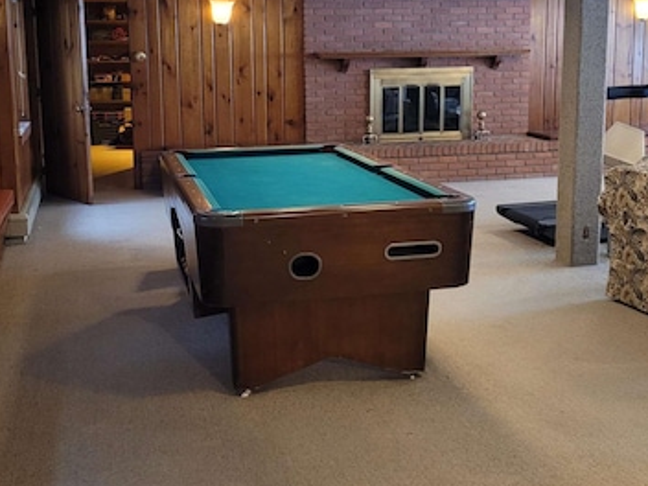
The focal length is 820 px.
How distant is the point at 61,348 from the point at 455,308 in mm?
2117

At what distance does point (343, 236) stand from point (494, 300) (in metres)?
1.78

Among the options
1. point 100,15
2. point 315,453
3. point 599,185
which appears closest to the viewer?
point 315,453

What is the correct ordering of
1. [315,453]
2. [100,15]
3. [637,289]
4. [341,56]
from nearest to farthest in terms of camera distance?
1. [315,453]
2. [637,289]
3. [341,56]
4. [100,15]

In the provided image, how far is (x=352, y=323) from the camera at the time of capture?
3.62m

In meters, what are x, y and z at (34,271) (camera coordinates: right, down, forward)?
(-1.91, 0.19, 5.35)

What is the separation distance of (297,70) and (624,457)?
6152mm

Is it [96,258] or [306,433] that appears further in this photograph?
[96,258]

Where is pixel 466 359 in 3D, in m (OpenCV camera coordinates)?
(0.66, 0.54, 3.90)

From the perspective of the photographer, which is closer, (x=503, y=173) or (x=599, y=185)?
(x=599, y=185)

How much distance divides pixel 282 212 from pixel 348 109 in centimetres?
557

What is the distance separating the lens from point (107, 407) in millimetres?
3376

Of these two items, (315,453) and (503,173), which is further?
(503,173)

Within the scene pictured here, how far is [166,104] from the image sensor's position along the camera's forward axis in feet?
26.7

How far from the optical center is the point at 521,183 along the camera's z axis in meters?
8.56

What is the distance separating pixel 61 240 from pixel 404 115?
4.08 metres

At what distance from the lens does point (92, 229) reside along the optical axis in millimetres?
6560

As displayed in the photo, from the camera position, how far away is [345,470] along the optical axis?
9.54 ft

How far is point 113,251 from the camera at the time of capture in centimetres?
588

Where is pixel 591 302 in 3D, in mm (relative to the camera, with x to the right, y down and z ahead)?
(1512, 331, 4727)

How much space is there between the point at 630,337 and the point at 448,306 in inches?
37.8

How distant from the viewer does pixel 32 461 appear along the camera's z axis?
9.66ft

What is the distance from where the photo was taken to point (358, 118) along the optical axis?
340 inches
